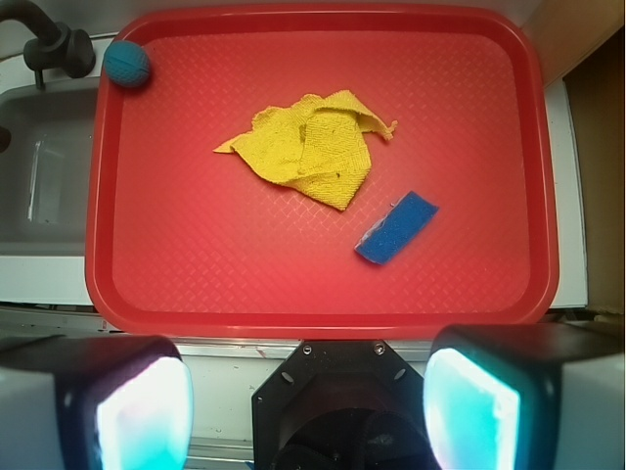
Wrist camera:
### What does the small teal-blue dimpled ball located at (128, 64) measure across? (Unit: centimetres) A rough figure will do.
5cm

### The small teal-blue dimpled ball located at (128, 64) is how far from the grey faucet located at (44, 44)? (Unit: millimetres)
85mm

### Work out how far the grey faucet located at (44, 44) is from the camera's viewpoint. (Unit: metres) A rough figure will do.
0.28m

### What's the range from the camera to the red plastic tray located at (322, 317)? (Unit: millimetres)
295mm

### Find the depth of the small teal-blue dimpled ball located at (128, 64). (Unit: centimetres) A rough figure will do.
30cm

